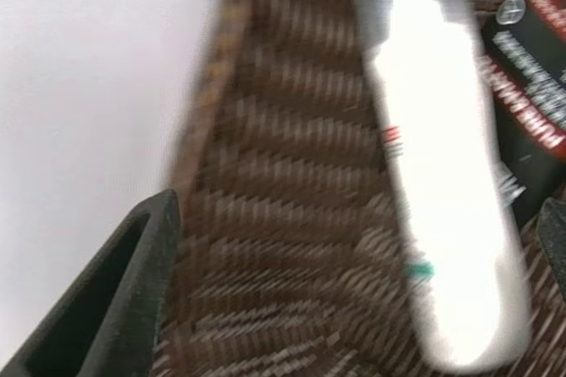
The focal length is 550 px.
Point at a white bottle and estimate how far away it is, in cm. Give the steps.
Pixel: (413, 11)
Opposite edges: (389, 164), (494, 144)
Span in pixels = √((494 − 389)² + (164 − 144)²) = 107 px
True span ≈ 3.8 cm
Depth = focal length × true span / span in pixels = 550 × 3.8 / 107 = 19.5 cm
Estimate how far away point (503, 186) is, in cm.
19.9
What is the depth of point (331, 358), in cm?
26.3
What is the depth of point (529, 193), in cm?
20.0
